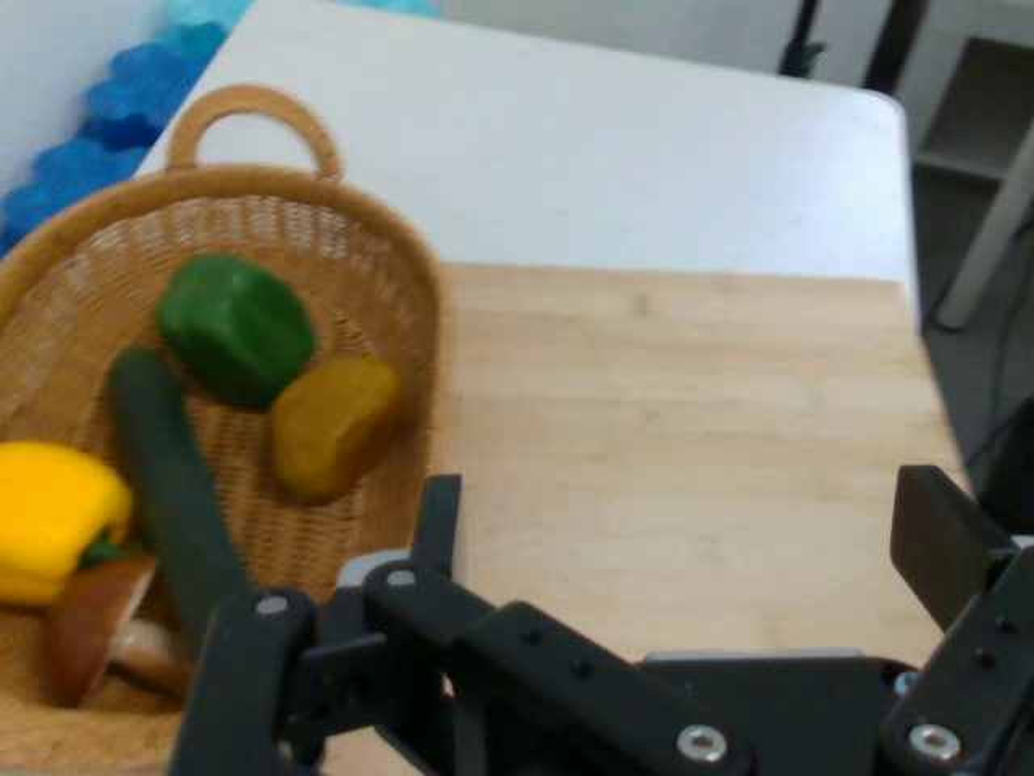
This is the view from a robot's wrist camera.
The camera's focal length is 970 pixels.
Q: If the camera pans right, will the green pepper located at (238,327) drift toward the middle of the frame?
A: no
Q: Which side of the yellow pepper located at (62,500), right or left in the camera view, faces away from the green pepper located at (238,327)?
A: left
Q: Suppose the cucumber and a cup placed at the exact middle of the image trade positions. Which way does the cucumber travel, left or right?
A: right
